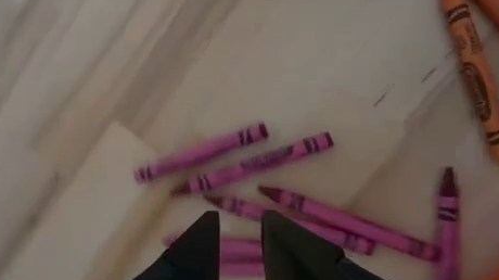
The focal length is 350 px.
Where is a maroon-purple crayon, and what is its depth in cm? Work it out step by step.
Position in the image: (392, 238)
Opposite edges: (258, 188), (439, 256)
Size in pixels = sqrt((439 - 258)**2 + (256 - 188)**2) = 193 px
Physical size ~ 9.5 cm
Distance from the camera = focal length * physical size / size in pixels = 350 * 9.5 / 193 = 17.2 cm
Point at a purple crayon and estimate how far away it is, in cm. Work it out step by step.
Position in the image: (189, 158)
Opposite edges: (135, 179), (266, 128)
Size in pixels = sqrt((266 - 135)**2 + (179 - 128)**2) = 141 px
Physical size ~ 8.0 cm
Distance from the camera = focal length * physical size / size in pixels = 350 * 8.0 / 141 = 19.9 cm
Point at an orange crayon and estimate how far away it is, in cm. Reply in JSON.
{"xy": [476, 70], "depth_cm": 16.3}
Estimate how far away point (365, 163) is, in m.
0.181
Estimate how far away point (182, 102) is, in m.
0.201
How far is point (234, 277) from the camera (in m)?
0.198
